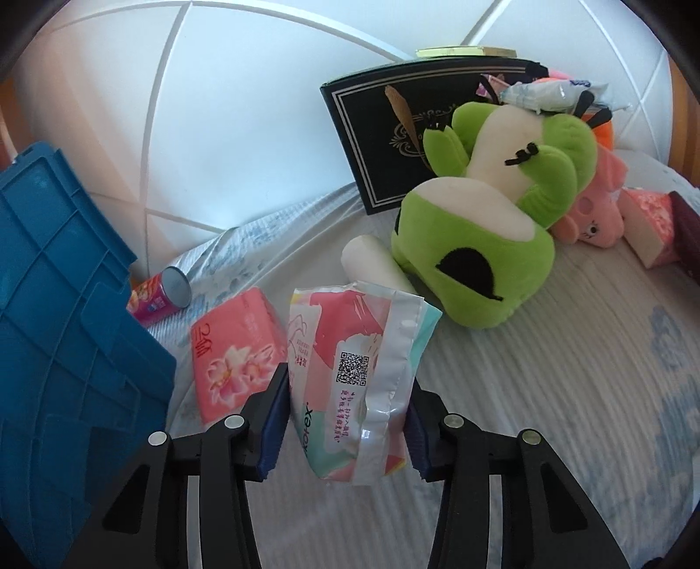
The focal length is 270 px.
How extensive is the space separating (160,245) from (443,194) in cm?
59.9

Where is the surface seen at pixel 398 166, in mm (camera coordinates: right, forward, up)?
(64, 295, 161)

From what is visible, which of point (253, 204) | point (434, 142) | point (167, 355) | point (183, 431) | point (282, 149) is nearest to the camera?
point (434, 142)

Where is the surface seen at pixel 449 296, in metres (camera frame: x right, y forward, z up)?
(0.069, 0.171, 0.002)

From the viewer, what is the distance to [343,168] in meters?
0.417

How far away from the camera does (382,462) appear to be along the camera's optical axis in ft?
0.281

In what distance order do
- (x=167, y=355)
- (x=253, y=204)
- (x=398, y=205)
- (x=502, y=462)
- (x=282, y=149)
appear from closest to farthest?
(x=502, y=462) → (x=167, y=355) → (x=398, y=205) → (x=282, y=149) → (x=253, y=204)

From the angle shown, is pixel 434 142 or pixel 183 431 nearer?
pixel 434 142

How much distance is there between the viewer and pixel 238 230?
467 mm

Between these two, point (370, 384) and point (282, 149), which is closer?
point (370, 384)

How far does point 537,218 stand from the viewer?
0.146 m

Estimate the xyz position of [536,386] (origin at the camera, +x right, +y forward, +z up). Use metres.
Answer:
(0.141, 0.155, -0.064)

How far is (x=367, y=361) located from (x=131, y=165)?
577mm

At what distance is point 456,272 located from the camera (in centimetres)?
16.2

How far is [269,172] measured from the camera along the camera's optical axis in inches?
16.44

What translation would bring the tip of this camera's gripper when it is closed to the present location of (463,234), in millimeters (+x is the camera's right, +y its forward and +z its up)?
(73, 21, 75)

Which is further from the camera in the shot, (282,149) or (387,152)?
(282,149)

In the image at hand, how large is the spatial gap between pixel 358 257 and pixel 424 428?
0.182 metres

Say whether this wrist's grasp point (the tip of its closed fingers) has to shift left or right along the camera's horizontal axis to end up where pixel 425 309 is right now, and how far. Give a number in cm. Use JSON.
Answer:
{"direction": "right", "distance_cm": 2.6}

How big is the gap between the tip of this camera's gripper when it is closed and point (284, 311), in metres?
0.167

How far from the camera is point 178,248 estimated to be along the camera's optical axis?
0.519 meters

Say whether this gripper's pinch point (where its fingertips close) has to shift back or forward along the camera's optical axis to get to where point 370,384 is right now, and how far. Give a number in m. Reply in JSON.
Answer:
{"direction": "back", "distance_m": 0.047}

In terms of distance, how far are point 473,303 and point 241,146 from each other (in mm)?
421

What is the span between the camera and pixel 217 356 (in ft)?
0.671

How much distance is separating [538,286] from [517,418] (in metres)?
0.094

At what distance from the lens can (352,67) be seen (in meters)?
0.288

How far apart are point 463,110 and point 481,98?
0.077 m
